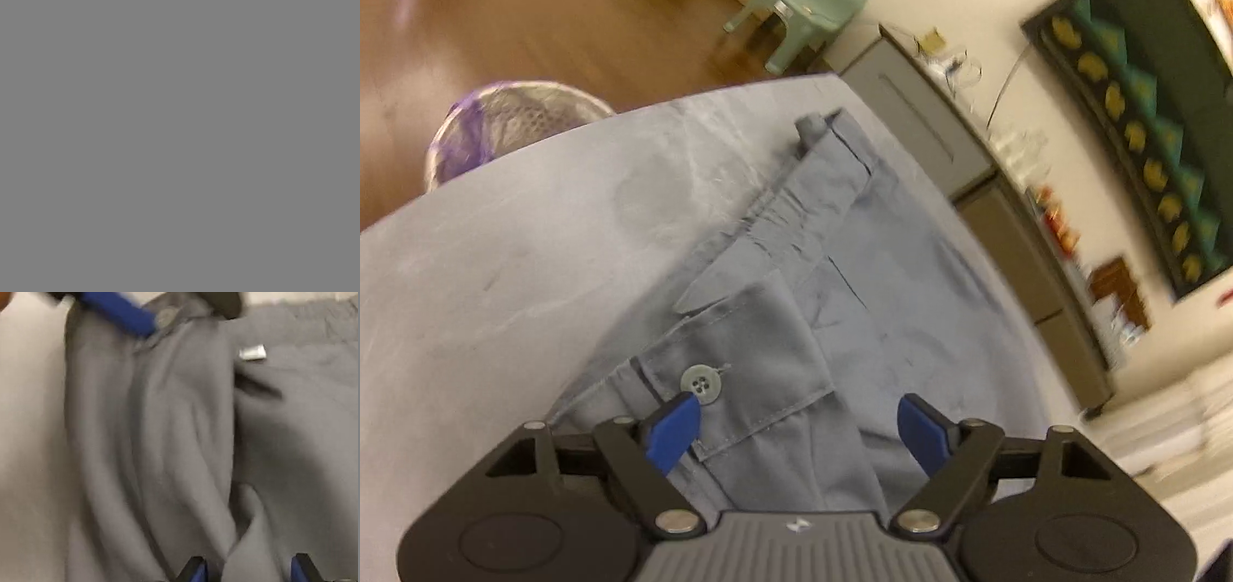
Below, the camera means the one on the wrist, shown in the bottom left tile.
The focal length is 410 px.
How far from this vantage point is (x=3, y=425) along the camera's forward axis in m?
0.244

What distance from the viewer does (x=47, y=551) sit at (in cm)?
20.1

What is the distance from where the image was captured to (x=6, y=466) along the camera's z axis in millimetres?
229

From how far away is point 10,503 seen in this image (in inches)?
8.54

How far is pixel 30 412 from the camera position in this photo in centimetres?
24.9
